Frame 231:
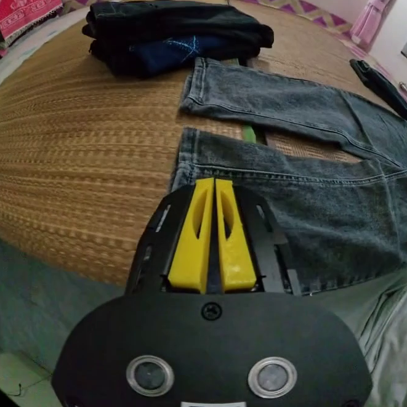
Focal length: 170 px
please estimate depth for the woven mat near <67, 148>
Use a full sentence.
From the viewpoint of this photo, the woven mat near <67, 148> is 20.1 cm away.
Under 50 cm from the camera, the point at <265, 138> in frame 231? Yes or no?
yes
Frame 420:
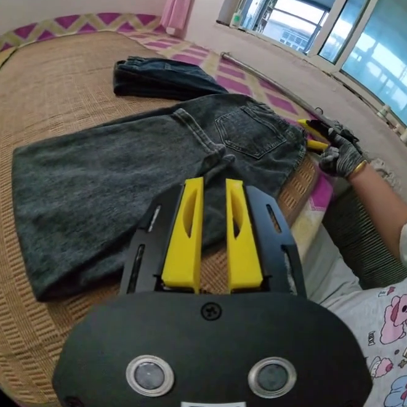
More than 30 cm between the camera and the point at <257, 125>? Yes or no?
yes
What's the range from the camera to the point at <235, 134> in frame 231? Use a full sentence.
The z-distance from the camera to the point at <235, 134> in frame 231 is 22.5 cm.
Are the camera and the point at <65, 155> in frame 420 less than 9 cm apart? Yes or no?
no
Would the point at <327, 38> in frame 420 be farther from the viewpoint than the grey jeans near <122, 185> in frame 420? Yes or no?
yes
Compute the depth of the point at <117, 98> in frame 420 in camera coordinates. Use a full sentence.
The distance between the lens and the point at <117, 98> in frame 420 is 33.8 cm.
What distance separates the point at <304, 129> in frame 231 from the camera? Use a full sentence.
The point at <304, 129> in frame 231 lies at roughly 23.1 cm from the camera.
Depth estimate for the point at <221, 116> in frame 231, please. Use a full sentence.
The z-distance from the camera to the point at <221, 116> in frame 231 is 22.8 cm.
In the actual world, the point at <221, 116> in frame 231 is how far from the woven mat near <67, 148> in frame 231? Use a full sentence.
Measured in 3D, the distance from the point at <221, 116> in frame 231 to the woven mat near <67, 148> in frame 231 is 23.3 cm.
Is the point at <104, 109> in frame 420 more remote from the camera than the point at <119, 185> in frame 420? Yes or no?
yes
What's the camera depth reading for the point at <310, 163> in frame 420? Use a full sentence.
Measured from the camera, the point at <310, 163> in frame 420 is 41.4 cm away.
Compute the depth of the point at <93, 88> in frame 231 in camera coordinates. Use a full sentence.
Along the camera's viewing axis, the point at <93, 88> in frame 231 is 24.3 cm out.
